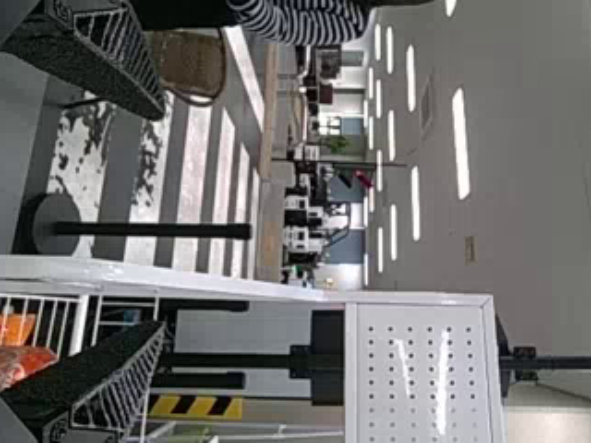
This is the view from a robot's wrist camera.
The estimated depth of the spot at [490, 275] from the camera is 3.52 m.
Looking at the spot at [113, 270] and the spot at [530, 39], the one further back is the spot at [530, 39].
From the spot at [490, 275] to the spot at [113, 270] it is 3.78 m.
